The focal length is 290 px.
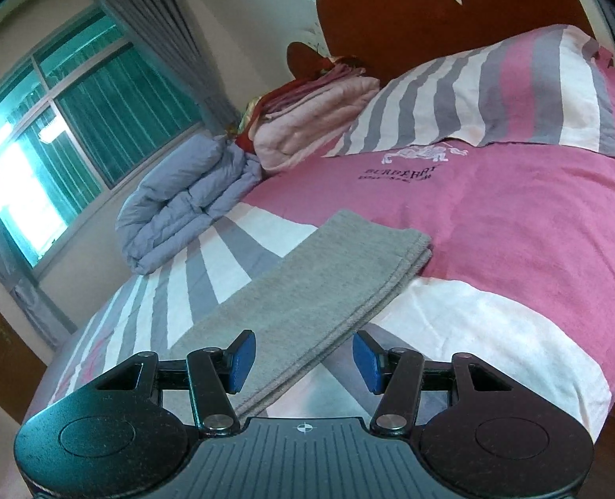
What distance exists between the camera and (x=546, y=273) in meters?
0.14

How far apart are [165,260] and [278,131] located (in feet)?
1.70

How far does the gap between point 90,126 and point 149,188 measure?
125.0 cm

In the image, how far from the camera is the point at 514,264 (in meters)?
0.16

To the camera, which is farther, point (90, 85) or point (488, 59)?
point (90, 85)

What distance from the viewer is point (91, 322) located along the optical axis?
1.01m

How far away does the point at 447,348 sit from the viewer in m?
0.15

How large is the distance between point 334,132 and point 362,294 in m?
0.79

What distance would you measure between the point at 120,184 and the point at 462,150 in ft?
5.88

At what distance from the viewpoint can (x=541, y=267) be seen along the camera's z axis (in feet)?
0.48

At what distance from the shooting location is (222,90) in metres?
1.63

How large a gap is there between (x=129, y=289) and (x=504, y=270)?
1100 mm

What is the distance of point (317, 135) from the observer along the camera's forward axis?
885mm

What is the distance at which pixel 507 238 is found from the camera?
18.2 cm

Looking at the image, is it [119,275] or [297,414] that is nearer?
[297,414]

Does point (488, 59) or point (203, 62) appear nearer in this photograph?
point (488, 59)

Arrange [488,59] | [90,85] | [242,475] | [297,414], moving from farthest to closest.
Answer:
[90,85] → [488,59] → [297,414] → [242,475]

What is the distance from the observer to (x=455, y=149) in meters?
0.37

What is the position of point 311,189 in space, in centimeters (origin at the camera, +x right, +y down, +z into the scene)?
(0.7, -11.2, 54.7)

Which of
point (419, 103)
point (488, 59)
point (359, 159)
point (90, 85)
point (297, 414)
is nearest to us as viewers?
point (297, 414)

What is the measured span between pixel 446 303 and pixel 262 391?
0.454ft

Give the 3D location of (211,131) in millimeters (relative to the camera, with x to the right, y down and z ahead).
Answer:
(-580, -730, 1640)

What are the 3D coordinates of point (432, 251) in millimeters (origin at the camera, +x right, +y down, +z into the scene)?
(102, 0, 226)
